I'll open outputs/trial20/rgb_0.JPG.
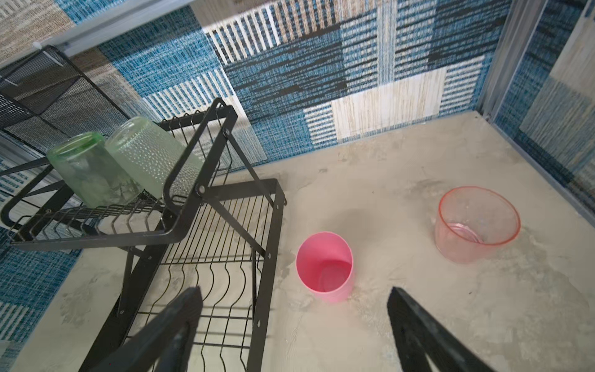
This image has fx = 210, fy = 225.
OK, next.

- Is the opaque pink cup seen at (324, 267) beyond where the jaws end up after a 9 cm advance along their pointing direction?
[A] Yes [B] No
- [A] Yes
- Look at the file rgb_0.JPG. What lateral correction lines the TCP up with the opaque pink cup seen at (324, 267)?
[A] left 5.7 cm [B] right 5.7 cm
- [B] right 5.7 cm
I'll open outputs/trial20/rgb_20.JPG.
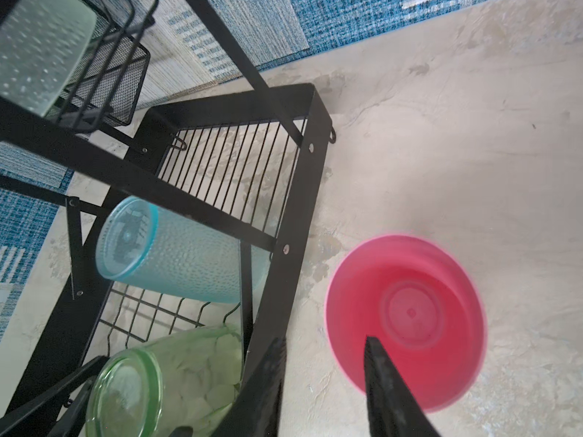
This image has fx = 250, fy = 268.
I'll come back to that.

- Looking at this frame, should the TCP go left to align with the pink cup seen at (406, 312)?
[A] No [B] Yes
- [A] No
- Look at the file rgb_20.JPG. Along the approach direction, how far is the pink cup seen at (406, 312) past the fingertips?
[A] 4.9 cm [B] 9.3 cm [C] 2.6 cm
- [B] 9.3 cm
